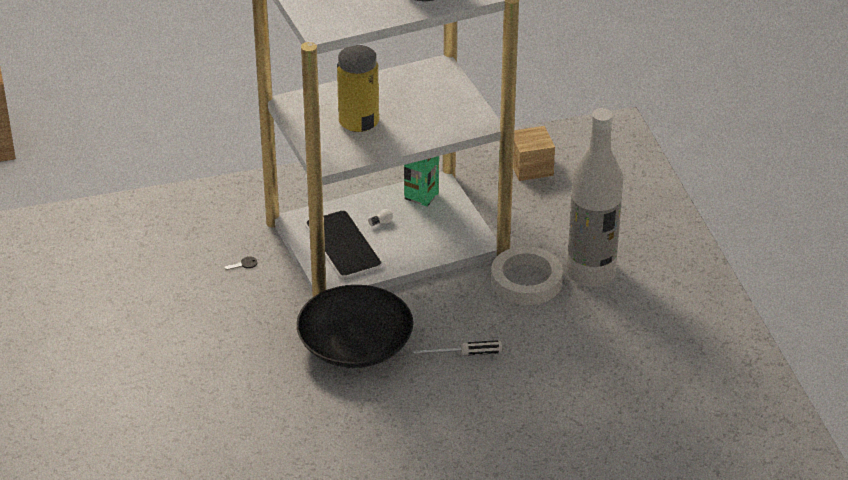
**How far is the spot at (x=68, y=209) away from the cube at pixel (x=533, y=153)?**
0.75 meters

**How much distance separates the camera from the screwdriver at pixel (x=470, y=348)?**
3.00 meters

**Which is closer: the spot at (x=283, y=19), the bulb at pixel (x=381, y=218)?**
the bulb at pixel (x=381, y=218)

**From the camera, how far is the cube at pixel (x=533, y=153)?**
3.30 meters

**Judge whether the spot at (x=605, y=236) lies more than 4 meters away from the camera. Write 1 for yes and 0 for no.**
0

